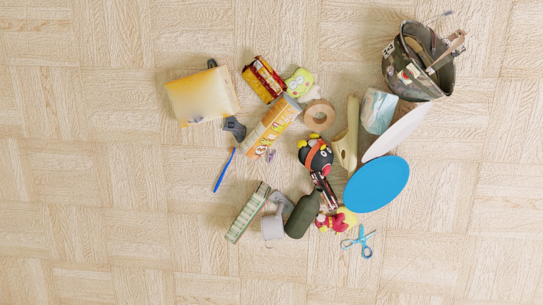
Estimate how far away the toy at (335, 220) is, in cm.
127.0
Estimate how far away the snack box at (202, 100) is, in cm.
115.7
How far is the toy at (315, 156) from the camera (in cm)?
117.0
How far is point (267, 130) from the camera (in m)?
1.142
